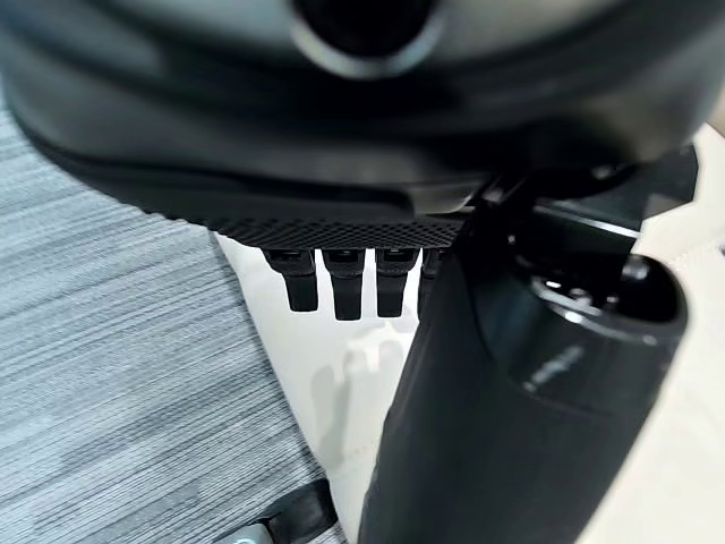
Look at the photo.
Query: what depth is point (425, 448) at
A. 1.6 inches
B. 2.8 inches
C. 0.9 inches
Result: B
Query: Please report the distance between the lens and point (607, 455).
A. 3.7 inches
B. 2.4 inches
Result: B
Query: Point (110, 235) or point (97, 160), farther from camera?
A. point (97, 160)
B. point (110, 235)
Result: B
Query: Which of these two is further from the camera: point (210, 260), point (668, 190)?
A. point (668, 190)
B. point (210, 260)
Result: B
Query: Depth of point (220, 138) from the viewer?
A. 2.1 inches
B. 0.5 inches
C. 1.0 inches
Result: A
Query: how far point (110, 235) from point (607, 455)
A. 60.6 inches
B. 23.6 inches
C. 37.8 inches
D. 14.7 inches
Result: C
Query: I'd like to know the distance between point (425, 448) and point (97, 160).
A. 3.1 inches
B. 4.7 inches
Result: A
